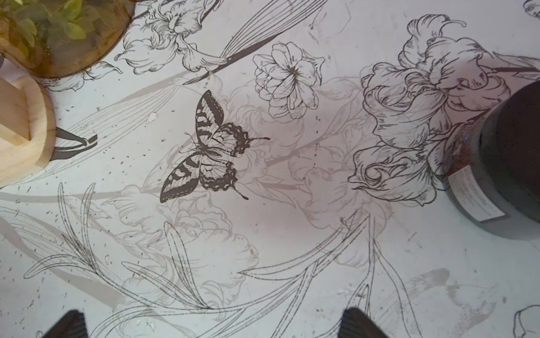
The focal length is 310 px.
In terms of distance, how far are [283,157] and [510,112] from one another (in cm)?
12.5

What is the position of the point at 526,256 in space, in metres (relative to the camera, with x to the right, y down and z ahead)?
(0.147, 0.047, 0.219)

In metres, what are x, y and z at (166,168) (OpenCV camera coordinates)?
(-0.084, 0.000, 0.237)

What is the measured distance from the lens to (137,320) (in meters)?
0.209

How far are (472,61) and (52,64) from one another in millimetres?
336

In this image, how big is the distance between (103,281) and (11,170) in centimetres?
12.1

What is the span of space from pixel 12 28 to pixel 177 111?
139mm

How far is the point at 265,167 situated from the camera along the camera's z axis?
236mm

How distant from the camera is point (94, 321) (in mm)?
209

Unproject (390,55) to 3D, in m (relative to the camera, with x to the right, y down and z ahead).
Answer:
(0.089, -0.082, 0.256)

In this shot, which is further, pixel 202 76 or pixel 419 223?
pixel 202 76

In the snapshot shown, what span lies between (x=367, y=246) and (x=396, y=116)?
89 mm

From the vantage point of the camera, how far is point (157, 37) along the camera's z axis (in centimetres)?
26.7

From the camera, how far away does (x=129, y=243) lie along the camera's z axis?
0.730 ft

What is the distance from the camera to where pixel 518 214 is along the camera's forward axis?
0.595 ft

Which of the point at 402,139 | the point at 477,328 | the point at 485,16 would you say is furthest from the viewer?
the point at 485,16

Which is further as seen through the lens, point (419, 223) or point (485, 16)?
point (485, 16)

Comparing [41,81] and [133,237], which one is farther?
[41,81]

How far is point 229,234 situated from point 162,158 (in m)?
0.078

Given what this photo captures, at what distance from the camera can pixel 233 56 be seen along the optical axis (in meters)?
0.260

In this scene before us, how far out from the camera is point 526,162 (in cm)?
17.5

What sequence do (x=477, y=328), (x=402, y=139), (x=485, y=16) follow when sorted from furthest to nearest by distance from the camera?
(x=485, y=16), (x=402, y=139), (x=477, y=328)

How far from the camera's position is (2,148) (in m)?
0.229
